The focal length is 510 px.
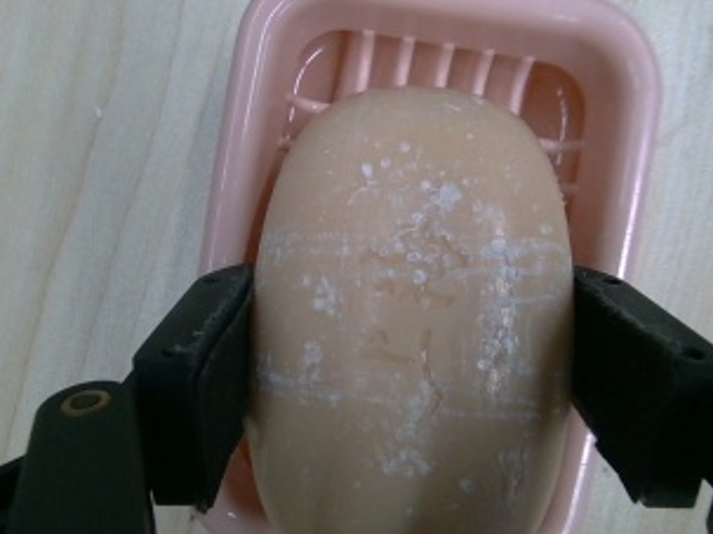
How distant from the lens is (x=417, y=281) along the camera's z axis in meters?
0.07

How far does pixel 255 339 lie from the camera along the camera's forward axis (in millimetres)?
83

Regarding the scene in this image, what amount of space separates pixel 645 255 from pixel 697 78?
0.154ft

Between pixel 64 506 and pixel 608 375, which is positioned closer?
pixel 64 506

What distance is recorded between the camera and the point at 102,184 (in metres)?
0.13

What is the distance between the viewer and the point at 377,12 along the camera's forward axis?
108 millimetres

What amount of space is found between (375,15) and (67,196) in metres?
0.09

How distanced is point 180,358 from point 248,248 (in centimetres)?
3.3

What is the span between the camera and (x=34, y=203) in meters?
0.13

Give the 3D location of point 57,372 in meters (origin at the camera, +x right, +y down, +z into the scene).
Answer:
(-0.080, 0.028, 0.136)

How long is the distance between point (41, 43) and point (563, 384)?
147mm

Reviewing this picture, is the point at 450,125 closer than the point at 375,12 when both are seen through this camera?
Yes

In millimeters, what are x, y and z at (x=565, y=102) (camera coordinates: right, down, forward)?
(48, -38, 117)

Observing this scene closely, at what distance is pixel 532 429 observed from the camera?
77mm

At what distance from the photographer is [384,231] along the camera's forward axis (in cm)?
7.6

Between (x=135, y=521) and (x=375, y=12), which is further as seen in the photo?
(x=375, y=12)

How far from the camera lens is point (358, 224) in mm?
77

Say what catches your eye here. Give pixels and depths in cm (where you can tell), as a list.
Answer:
- soap (415,328): 7.4 cm
- pink dish (615,116)
